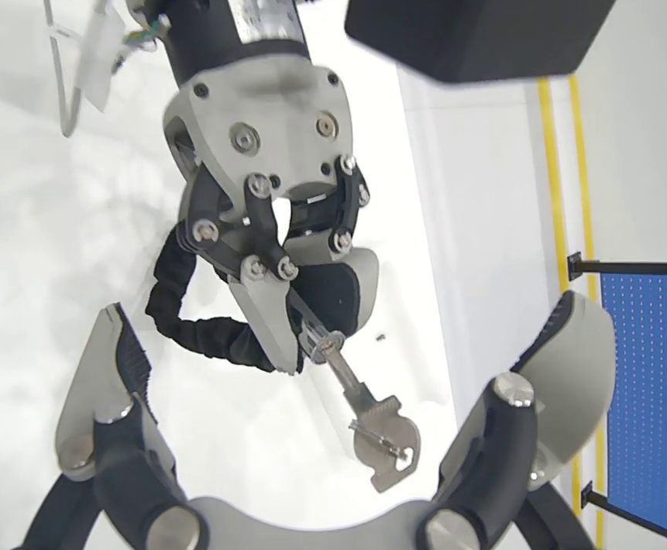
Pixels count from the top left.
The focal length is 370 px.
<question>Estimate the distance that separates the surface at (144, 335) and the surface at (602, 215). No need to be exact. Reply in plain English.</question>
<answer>About 232 centimetres, straight-line.</answer>
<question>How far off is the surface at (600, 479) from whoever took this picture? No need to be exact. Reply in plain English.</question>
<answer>I'd say 224 centimetres.</answer>
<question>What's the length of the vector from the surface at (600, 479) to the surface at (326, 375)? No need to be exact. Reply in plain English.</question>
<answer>Straight line: 272 centimetres.</answer>
